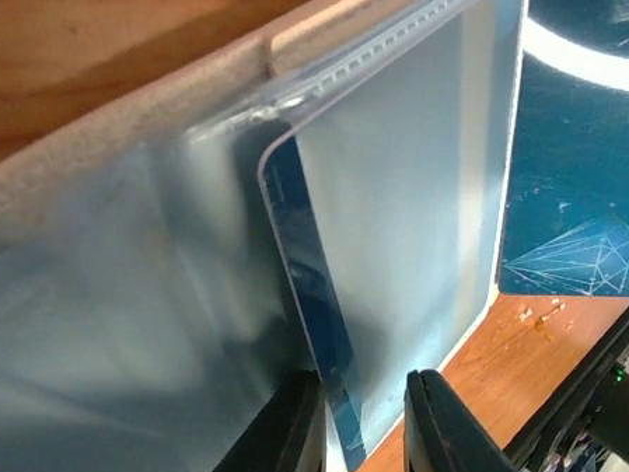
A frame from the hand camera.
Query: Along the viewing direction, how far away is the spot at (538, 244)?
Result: 12.2 cm from the camera.
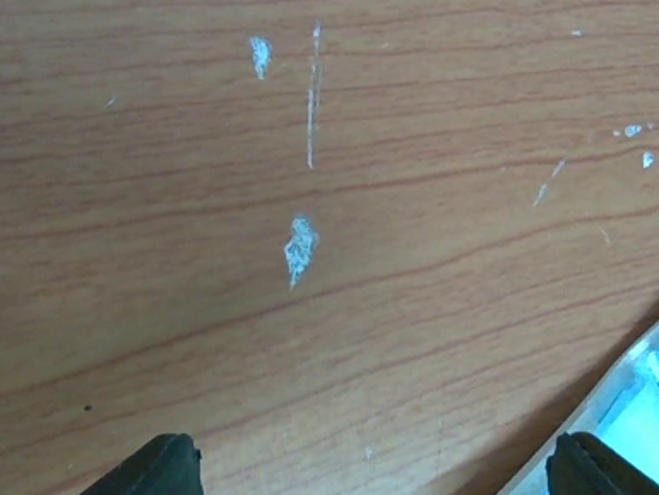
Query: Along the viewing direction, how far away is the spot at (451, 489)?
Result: 14.4 cm from the camera.
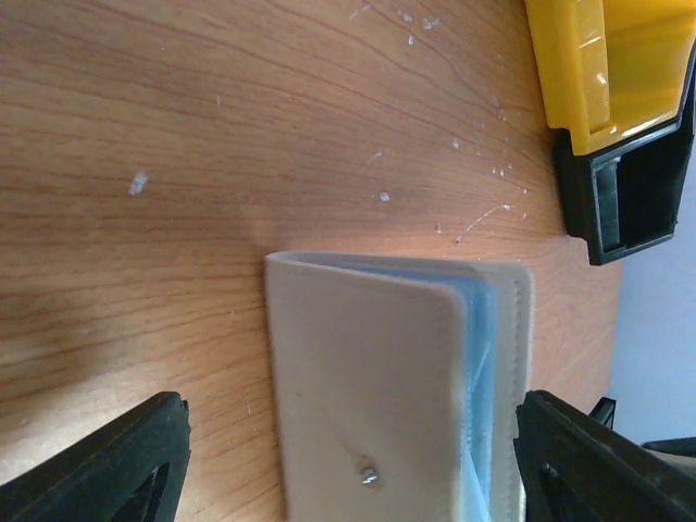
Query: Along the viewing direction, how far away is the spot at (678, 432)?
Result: 64.0 cm from the camera.
